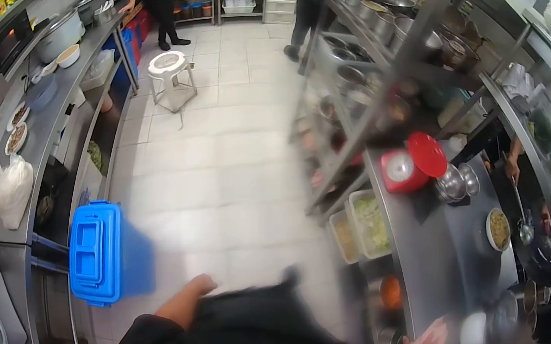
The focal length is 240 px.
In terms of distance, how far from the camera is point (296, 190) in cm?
163.7

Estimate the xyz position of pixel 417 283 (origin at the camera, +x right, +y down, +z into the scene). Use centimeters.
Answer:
(45.3, 35.2, 58.8)

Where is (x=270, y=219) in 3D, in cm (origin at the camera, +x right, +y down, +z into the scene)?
(-3.1, 30.1, 149.3)

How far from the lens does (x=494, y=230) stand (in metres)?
0.658

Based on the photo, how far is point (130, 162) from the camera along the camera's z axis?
1720 millimetres

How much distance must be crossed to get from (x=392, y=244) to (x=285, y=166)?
1.192 m

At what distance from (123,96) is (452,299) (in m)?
2.645

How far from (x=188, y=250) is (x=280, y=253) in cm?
57.1

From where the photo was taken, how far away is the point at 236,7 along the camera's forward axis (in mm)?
2699

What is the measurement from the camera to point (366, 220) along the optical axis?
1.014 meters

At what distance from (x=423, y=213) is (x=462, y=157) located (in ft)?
1.256

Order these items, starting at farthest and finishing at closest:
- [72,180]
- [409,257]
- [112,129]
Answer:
[112,129] > [72,180] > [409,257]

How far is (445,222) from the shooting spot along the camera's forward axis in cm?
71.4

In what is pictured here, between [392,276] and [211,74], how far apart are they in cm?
237.3

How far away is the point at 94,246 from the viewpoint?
760mm

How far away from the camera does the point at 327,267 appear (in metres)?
1.347

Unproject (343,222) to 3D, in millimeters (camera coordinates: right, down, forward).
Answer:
(398, 297, 1325)

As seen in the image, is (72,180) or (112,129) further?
(112,129)

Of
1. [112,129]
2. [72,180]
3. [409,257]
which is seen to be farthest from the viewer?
[112,129]

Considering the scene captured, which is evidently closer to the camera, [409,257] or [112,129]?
[409,257]

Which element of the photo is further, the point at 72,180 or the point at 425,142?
the point at 72,180

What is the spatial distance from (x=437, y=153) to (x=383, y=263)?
1.676ft

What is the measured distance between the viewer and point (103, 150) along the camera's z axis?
4.977 ft
